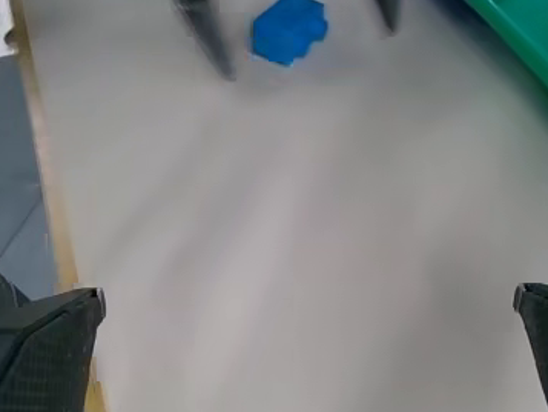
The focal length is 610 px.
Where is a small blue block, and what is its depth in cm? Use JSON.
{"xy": [290, 26], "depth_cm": 26.1}
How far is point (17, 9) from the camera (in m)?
0.300
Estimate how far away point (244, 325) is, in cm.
20.1
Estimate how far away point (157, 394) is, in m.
0.187
